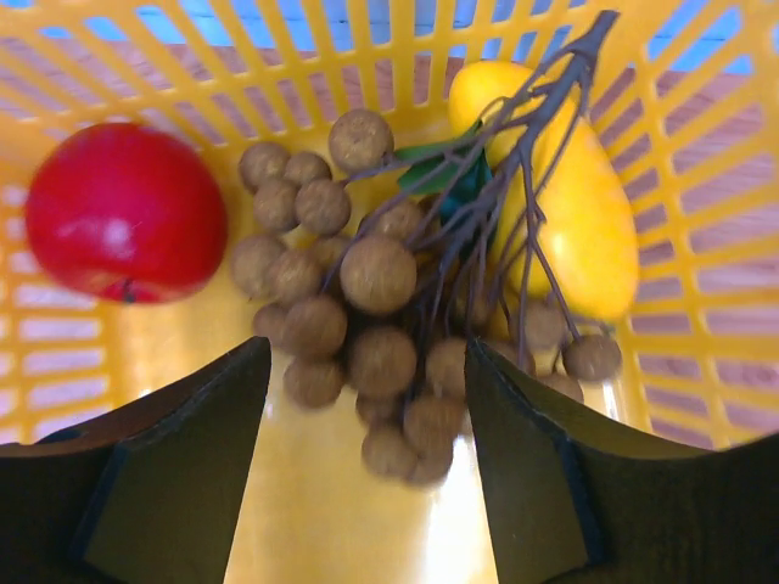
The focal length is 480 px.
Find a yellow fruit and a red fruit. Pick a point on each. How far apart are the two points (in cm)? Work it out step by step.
Yellow fruit: pixel (588, 234), depth: about 17.6 cm
Red fruit: pixel (125, 218), depth: about 17.6 cm
Difference across the image: about 17.3 cm
Depth difference = 17.6 - 17.6 = 0.0 cm
Total distance = sqrt(difference across the image^2 + depth difference^2) = sqrt(17.3^2 + 0.0^2) = 17.3 cm
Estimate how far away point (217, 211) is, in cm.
20.6
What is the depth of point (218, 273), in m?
0.243
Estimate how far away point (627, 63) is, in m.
0.179
